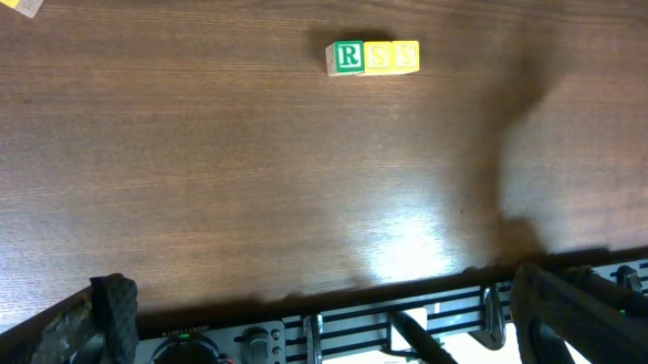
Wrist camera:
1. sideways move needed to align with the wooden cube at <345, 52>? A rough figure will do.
Right: 3 cm
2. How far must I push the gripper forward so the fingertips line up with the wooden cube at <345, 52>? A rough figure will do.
Roughly 29 cm
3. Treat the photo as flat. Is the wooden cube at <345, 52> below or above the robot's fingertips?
Above
